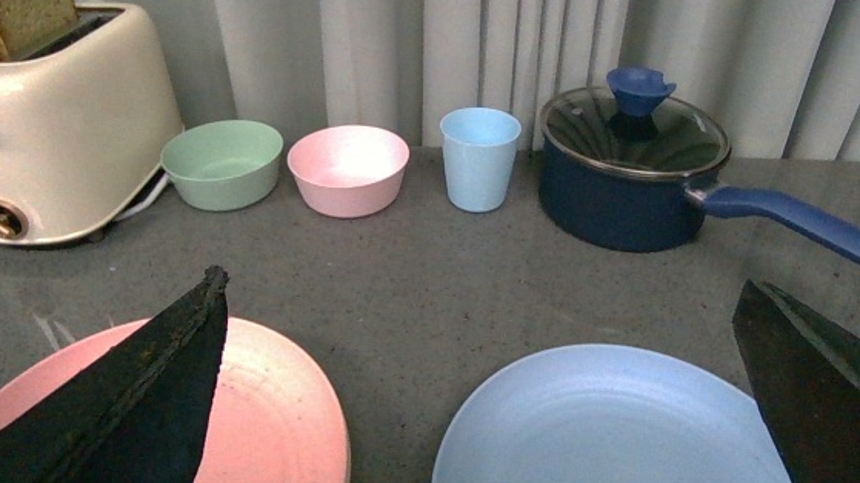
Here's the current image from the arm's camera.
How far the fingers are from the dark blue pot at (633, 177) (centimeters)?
42.1

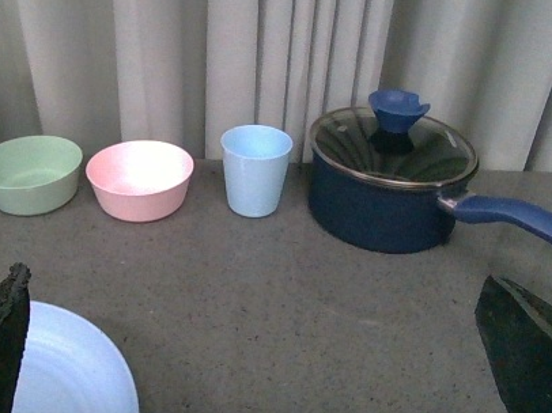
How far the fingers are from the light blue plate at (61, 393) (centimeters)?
32.6

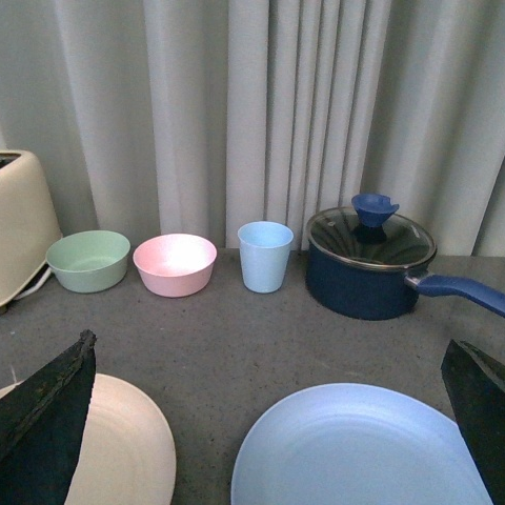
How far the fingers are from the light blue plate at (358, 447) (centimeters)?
33.0

